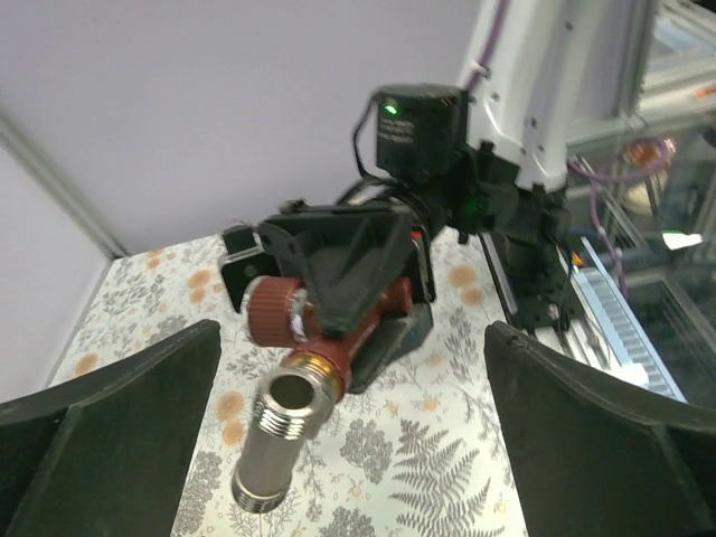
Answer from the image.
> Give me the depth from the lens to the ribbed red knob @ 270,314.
Roughly 21.3 centimetres from the viewpoint.
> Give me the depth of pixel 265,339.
Roughly 21.9 centimetres from the viewpoint.
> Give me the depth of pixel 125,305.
Roughly 77.3 centimetres from the viewpoint.
